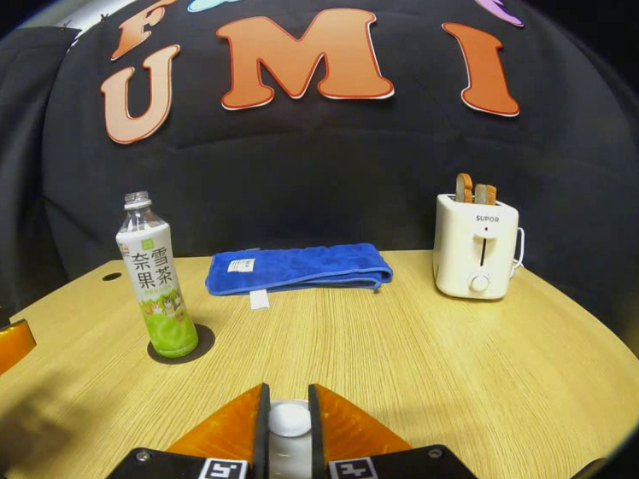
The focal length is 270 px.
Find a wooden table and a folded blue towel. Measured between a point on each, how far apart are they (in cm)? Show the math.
Wooden table: pixel (436, 364), depth ≈ 24.4 cm
Folded blue towel: pixel (299, 268), depth ≈ 52.2 cm
Gap across the image ≈ 17.8 cm
Depth gap = 52.2 - 24.4 = 27.8 cm
Distance = √(gap across the image² + depth gap²) = √(17.8² + 27.8²) = 33.0 cm
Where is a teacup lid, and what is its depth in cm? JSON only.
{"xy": [290, 422], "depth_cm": 11.7}
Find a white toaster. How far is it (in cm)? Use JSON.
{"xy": [477, 246], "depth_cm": 33.2}
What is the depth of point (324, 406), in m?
0.120
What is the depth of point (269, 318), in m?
0.393
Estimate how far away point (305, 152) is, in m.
0.532
